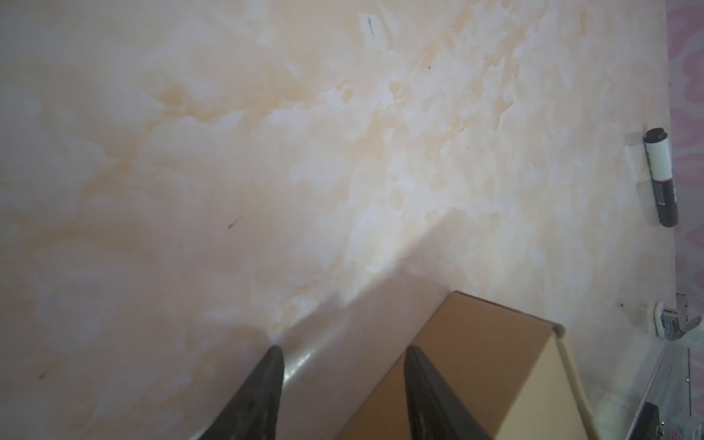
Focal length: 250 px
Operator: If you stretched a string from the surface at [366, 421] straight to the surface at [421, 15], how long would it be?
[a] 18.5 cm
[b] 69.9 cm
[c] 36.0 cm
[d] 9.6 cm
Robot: a
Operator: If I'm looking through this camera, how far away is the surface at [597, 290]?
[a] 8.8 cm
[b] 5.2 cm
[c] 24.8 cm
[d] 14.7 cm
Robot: c
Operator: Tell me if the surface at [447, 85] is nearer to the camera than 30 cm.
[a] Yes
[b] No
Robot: a
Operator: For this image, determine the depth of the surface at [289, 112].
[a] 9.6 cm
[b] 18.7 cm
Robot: a
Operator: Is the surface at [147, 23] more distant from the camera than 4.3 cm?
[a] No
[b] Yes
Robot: b
